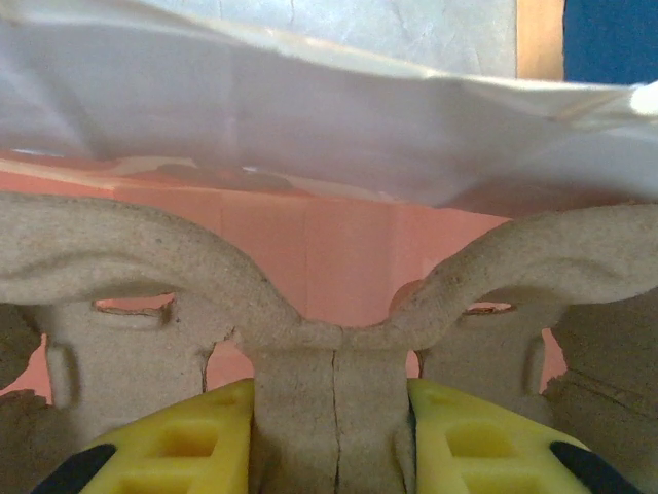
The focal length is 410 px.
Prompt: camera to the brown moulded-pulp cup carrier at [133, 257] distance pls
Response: 65 mm

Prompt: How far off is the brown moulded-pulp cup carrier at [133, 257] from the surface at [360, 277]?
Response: 210 mm

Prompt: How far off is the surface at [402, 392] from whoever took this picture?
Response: 72 mm

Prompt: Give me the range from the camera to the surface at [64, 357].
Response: 88 mm

